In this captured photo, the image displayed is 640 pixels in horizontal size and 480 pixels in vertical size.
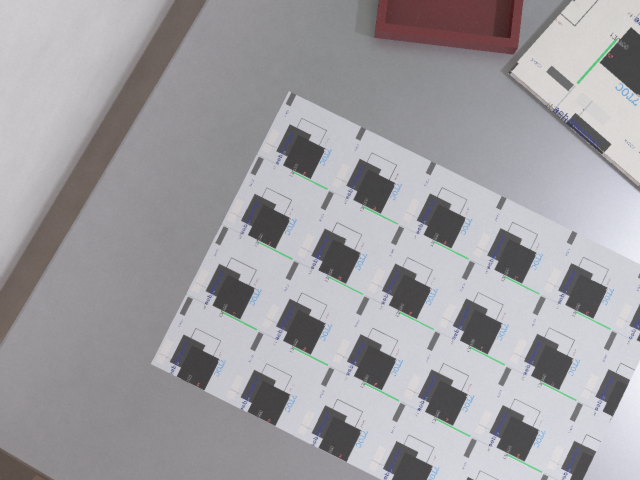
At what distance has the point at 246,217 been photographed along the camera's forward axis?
93.9 centimetres

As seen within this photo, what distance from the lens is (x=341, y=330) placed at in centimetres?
93.2

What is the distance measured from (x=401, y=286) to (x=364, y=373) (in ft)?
0.212

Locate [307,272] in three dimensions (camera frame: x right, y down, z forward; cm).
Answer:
(-0.9, 2.2, 93.6)

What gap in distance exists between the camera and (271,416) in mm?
928

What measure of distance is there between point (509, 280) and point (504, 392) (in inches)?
3.01

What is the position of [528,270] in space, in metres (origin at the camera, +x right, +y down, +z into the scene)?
(0.143, 0.021, 0.936)

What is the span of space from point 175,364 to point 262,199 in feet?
0.418

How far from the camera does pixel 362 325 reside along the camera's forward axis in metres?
0.933

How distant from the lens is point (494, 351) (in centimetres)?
93.1

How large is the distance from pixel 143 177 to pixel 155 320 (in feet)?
0.324

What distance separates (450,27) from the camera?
3.107ft

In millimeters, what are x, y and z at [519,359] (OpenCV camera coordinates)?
(136, 81, 931)

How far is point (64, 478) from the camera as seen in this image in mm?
924

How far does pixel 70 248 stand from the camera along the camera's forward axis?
0.937 m

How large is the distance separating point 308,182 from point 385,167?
2.13 inches

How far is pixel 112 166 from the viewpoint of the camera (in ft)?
3.090

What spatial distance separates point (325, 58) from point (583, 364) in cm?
27.5
